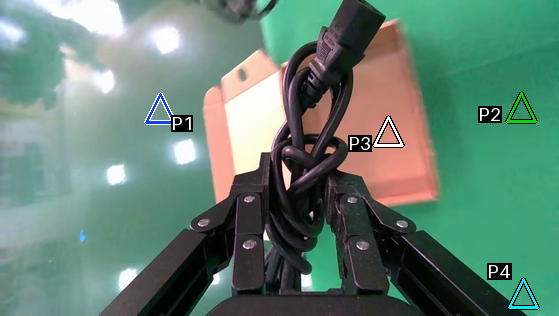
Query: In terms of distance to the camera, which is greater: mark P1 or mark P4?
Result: Mark P1.
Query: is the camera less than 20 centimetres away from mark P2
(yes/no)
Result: No.
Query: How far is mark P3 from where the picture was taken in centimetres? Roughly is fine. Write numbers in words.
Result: Forty-two centimetres.
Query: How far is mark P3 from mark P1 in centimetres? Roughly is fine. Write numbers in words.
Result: Fifty-one centimetres.
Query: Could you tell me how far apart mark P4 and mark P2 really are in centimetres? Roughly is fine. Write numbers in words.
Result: Twenty-three centimetres.
